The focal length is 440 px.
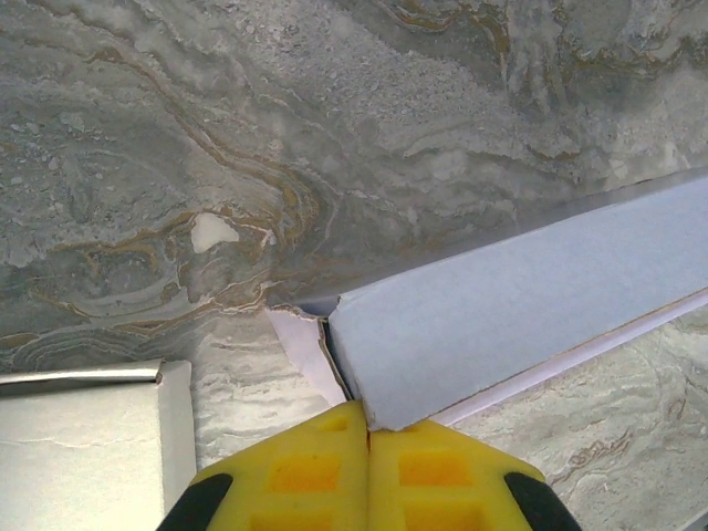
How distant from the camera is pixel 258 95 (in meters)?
0.21

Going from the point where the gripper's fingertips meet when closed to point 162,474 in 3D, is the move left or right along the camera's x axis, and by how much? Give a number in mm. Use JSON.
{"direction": "left", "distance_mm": 81}

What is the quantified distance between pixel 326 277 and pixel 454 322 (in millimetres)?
139

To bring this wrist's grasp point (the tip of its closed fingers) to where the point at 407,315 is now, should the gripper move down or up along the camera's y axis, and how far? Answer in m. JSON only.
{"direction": "up", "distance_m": 0.025}

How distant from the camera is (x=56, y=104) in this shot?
0.620ft

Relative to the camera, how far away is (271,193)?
0.711 feet

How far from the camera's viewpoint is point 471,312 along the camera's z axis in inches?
3.66

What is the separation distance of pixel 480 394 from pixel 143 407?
0.471ft

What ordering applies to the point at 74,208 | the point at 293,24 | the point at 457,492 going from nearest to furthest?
the point at 457,492 < the point at 74,208 < the point at 293,24

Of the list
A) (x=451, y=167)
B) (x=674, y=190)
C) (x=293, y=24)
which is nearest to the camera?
(x=674, y=190)

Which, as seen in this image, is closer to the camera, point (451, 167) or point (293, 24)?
point (293, 24)

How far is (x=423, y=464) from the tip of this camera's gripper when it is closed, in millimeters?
25

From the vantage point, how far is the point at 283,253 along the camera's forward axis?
0.22 meters

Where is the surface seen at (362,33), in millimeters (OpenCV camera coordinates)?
(2, -124, 230)

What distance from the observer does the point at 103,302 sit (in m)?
0.20

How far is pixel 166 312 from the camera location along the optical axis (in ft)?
0.67

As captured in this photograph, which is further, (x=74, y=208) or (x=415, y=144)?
(x=415, y=144)

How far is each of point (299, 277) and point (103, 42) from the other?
0.457 ft

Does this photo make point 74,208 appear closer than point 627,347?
Yes

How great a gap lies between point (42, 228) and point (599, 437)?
33.3cm

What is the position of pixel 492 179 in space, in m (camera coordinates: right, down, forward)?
(0.078, -0.051, 0.254)

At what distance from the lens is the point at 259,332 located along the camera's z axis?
0.21 m

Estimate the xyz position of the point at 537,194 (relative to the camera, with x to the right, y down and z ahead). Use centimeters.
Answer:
(10.8, -4.4, 26.3)

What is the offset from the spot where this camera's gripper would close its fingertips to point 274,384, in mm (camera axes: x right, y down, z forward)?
(-44, 24, 125)

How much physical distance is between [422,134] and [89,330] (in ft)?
0.63

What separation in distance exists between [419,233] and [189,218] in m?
0.12

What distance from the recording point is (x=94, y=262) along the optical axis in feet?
0.64
